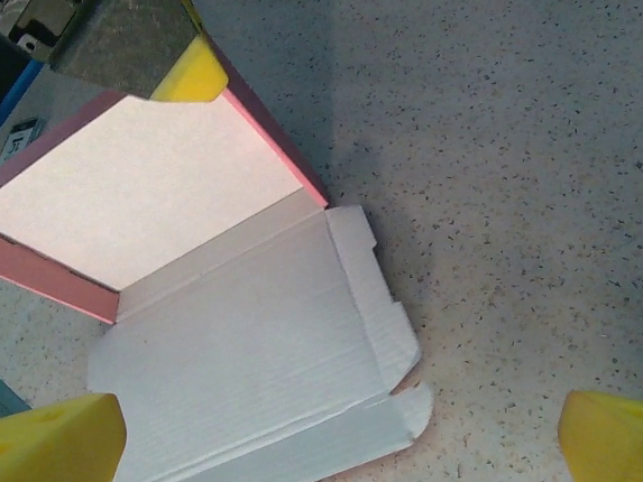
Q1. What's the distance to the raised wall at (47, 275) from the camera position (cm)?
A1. 30.8

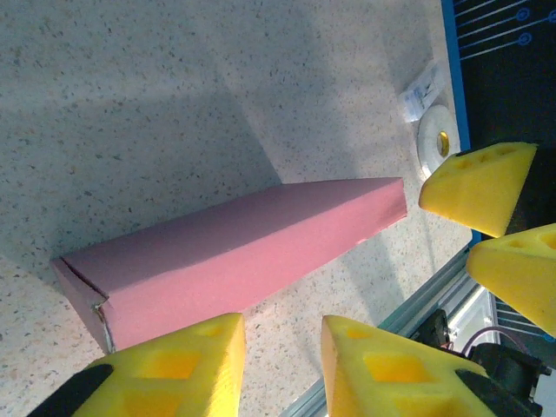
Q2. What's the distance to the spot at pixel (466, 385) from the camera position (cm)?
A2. 5.8

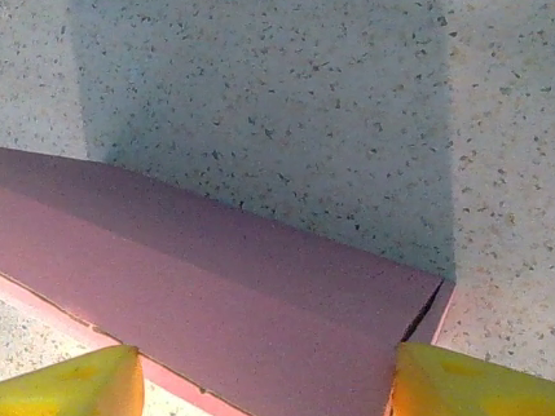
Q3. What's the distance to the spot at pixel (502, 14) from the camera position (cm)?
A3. 20.5

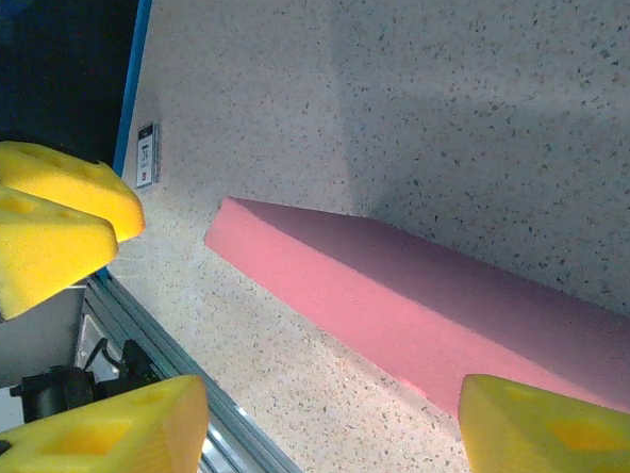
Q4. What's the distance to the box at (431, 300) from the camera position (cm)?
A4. 13.7

